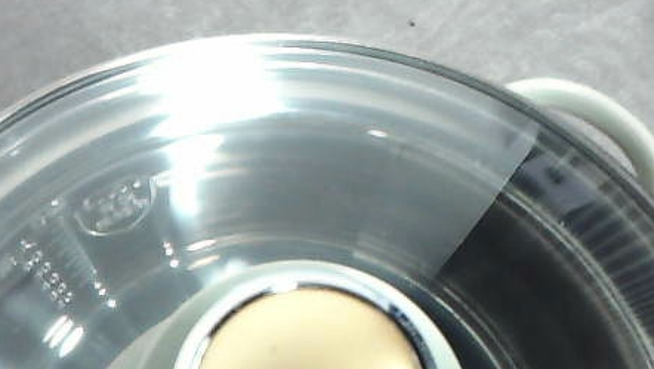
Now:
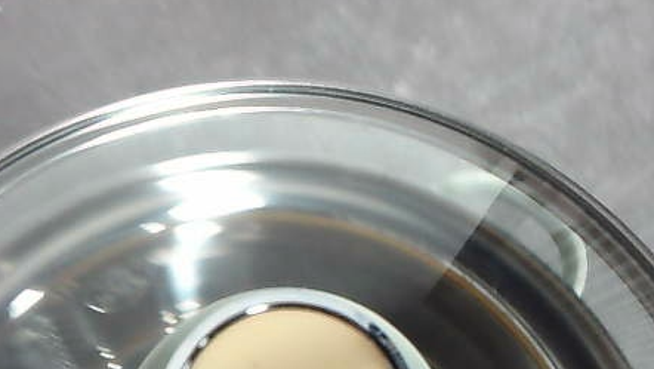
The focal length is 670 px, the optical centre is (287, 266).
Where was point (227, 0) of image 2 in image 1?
out of view
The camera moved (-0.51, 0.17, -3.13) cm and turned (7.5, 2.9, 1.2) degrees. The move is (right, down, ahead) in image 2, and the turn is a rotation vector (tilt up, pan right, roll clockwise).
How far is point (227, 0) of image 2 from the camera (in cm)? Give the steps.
Same point in image 1: out of view, so can't triangulate
Depth ≈ 48.5 cm
